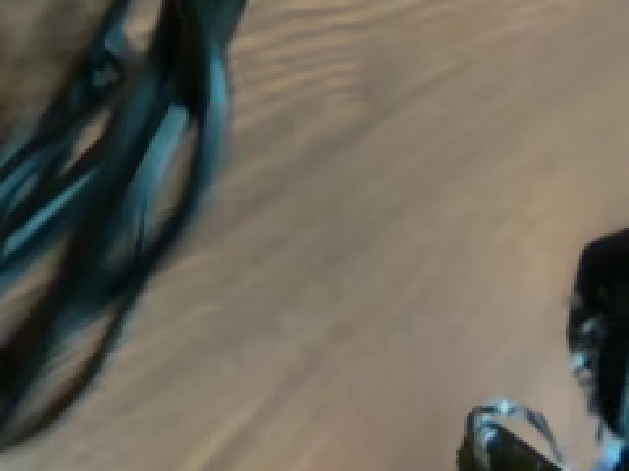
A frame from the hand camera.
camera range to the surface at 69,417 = 28.1cm.
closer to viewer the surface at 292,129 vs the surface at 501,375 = The surface at 292,129.
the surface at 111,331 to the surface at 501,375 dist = 32.8cm.
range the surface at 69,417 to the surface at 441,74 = 27.9cm.
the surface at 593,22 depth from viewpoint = 63.8cm.
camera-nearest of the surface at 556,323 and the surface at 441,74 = The surface at 441,74.
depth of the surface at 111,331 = 29.0cm.
